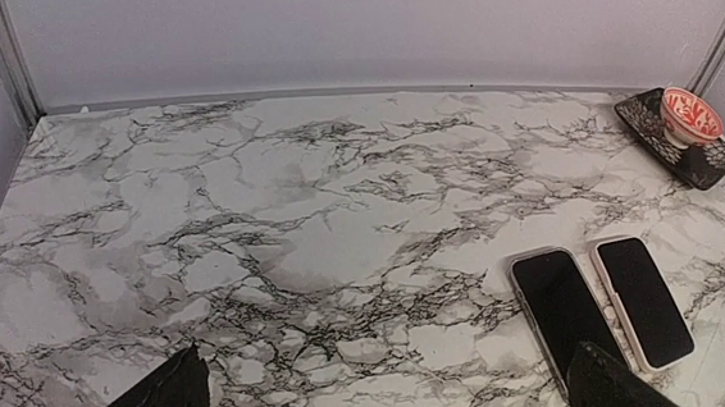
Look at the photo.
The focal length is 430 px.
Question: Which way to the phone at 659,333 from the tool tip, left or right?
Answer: Right.

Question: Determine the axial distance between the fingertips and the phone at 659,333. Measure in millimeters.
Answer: 169 millimetres.

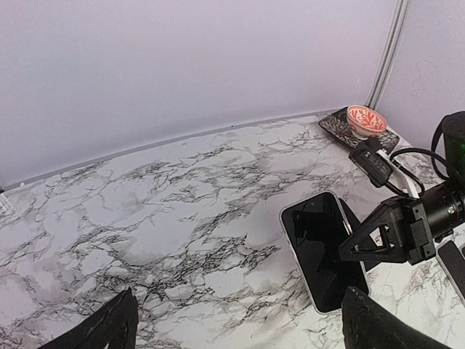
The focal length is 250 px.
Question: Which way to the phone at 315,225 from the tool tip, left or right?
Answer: Right.

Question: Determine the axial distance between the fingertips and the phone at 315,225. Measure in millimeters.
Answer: 177 millimetres.

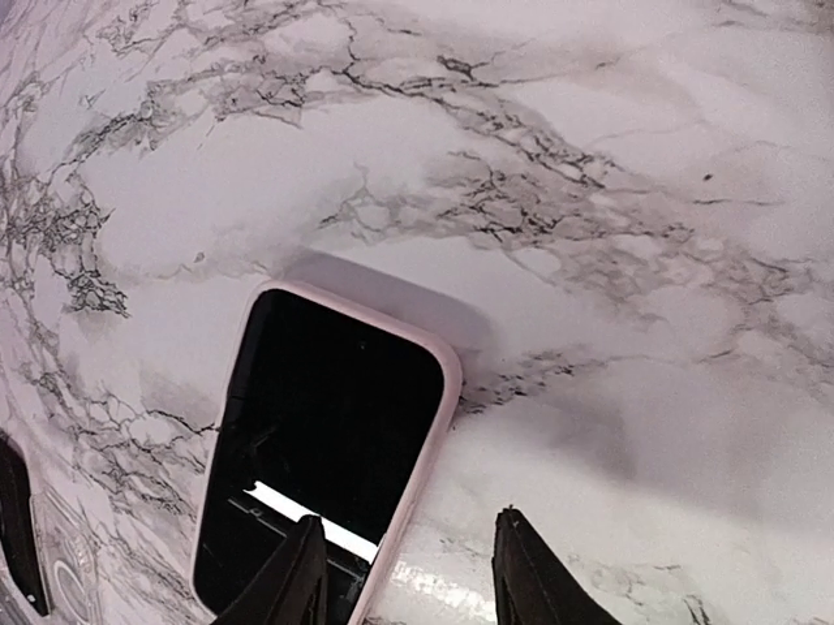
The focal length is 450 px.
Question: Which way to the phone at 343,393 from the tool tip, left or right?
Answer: Left.

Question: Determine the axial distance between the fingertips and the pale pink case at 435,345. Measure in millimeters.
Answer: 45 millimetres.

